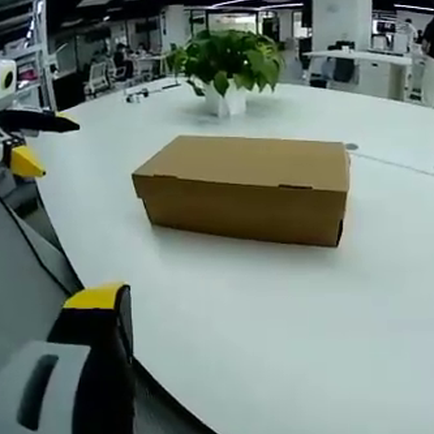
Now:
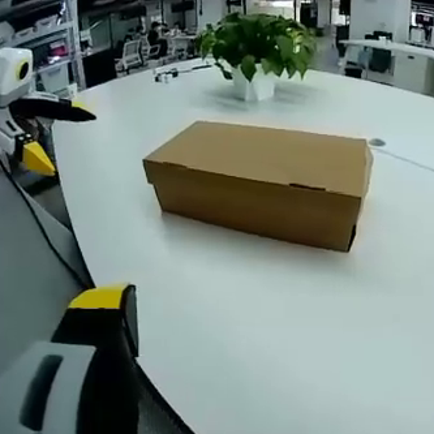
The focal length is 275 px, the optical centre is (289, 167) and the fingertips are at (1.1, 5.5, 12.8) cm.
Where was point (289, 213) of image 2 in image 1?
[278, 215]
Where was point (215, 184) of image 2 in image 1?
[204, 192]
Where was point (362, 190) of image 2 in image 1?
[346, 188]
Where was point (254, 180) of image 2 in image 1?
[243, 184]
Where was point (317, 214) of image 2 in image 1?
[305, 213]
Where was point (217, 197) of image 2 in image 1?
[207, 205]
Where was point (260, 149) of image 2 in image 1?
[244, 157]
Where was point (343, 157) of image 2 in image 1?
[323, 159]
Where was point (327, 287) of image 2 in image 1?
[318, 283]
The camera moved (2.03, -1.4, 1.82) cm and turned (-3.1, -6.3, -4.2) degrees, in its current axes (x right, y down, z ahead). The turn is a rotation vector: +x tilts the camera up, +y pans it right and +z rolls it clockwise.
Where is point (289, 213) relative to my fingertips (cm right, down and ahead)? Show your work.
Same point in image 1: (278, 215)
Lens distortion: small
Without the rotation = (278, 215) rotated by (3.1, 6.3, 4.2) degrees = (305, 200)
Disparity in x = 305 - 289 = 16 px
Pixels from centre = 305 - 289 = 16 px
Depth = (focal length * move right - pixels from centre * move ahead) / disparity = (275 * 2.03 - 16 * 1.82) / 16 = (558.25 - 29.12) / 16 = 529.13 / 16 = 33.1 cm
Right of the camera = (x - centre x) * depth / focal length = (289 - 289) * 33.1 / 275 = 0.0 cm
Down from the camera = (y - centre y) * depth / focal length = (213 - 167) * 33.1 / 275 = 5.5 cm
Offset = (right, down, depth) - fingertips = (0.0, 5.5, 33.1) - (1.1, 5.5, 12.8) = (-1.1, 0.0, 20.3) cm
Between the fingers? no
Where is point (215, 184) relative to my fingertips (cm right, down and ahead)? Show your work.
Same point in image 1: (204, 192)
Lens distortion: small
Without the rotation = (204, 192) rotated by (3.1, 6.3, 4.2) degrees = (235, 172)
Disparity in x = 235 - 215 = 20 px
Pixels from centre = 235 - 289 = -54 px
Depth = (focal length * move right - pixels from centre * move ahead) / disparity = (275 * 2.03 - (-54) * 1.82) / 20 = (558.25 - (-98.28)) / 20 = 656.53 / 20 = 32.8 cm
Right of the camera ≈ -9.0 cm
Down from the camera ≈ 2.1 cm
Offset = (right, down, depth) - fingertips = (-9.0, 2.1, 32.8) - (1.1, 5.5, 12.8) = (-10.1, -3.4, 20.0) cm
Between the fingers? no
